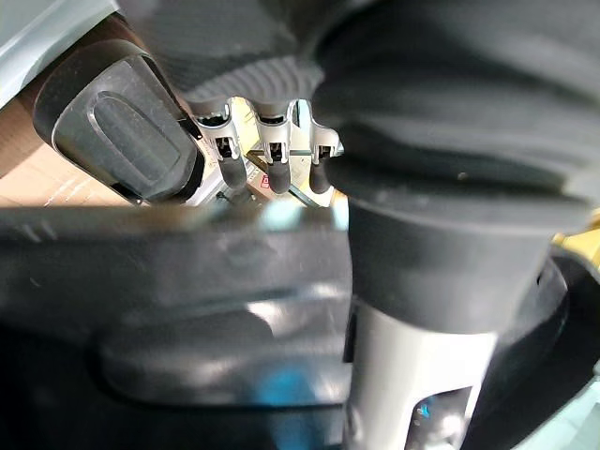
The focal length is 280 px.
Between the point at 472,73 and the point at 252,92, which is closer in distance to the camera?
the point at 472,73

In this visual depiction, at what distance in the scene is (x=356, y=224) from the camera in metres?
0.063

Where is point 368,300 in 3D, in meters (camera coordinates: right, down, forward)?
(0.014, 0.015, 0.064)

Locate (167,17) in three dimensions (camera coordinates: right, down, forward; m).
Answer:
(-0.032, -0.049, 0.064)

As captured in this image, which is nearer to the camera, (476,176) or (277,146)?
(476,176)

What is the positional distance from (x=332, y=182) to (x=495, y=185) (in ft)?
0.109

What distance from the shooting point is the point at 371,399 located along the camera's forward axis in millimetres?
66

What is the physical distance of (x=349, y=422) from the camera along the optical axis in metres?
0.074

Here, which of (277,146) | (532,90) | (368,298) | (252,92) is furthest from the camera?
(277,146)

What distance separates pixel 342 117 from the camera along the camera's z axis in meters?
0.061

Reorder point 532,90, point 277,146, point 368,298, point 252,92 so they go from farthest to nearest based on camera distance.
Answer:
point 277,146
point 252,92
point 368,298
point 532,90

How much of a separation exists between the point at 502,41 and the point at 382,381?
6.5 centimetres

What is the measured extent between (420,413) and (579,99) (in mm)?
66

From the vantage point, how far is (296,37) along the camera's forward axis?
0.062 metres

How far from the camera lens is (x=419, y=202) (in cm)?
5.1

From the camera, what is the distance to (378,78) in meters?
0.051

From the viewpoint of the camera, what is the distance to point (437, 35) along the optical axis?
1.71 inches

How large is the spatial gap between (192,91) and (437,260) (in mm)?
89

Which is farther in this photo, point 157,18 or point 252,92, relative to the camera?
point 252,92

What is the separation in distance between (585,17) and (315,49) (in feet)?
0.150

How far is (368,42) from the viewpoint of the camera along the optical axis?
0.051 metres

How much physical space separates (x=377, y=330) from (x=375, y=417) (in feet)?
0.071

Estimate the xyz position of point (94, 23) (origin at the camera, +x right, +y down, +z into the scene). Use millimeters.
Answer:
(-232, -229, 304)
